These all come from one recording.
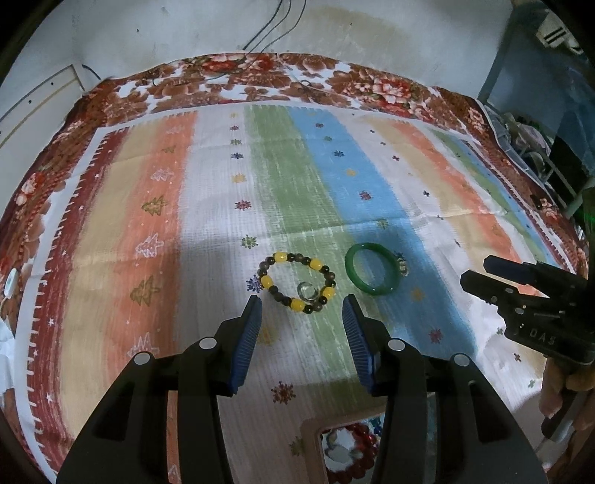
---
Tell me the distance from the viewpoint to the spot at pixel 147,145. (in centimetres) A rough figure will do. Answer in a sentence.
The spot at pixel 147,145 lies at roughly 36 cm from the camera.
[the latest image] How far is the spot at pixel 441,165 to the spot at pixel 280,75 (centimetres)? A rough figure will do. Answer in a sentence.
The spot at pixel 280,75 lies at a distance from the spot at pixel 441,165 of about 61 cm.
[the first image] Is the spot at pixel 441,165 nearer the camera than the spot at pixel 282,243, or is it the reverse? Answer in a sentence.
Checking the spot at pixel 441,165 against the spot at pixel 282,243, the one with less depth is the spot at pixel 282,243.
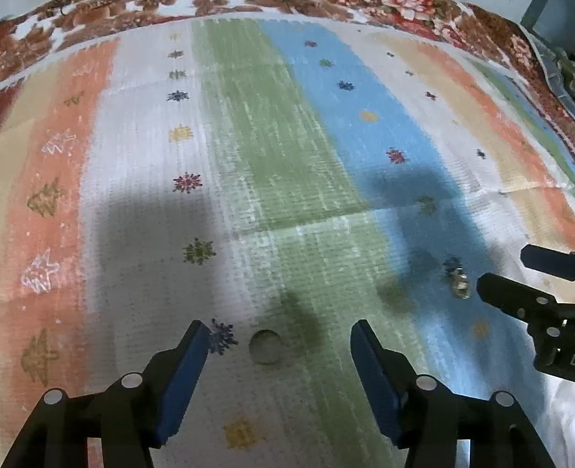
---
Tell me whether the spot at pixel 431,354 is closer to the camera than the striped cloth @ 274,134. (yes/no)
yes
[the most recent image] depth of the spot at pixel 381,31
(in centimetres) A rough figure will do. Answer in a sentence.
The camera sees the spot at pixel 381,31 at a depth of 47 cm.
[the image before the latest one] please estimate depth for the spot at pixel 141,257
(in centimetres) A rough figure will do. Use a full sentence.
The distance between the camera and the spot at pixel 141,257 comes out to 23 cm.
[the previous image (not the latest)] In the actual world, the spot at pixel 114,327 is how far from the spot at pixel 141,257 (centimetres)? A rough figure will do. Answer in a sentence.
The spot at pixel 141,257 lies at a distance from the spot at pixel 114,327 of about 9 cm.
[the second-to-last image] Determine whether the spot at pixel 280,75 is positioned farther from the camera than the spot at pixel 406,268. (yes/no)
yes
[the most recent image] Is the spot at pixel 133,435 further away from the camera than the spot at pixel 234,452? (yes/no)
no
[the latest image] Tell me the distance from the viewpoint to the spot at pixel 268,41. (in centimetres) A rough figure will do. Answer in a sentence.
Along the camera's viewing axis, the spot at pixel 268,41 is 34 cm out.
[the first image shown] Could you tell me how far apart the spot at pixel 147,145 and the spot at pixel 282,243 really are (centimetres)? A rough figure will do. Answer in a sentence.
Taking depth into account, the spot at pixel 147,145 and the spot at pixel 282,243 are 36 cm apart.
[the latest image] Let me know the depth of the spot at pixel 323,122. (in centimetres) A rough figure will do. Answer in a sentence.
Relative to the camera, the spot at pixel 323,122 sits at a depth of 27 cm.
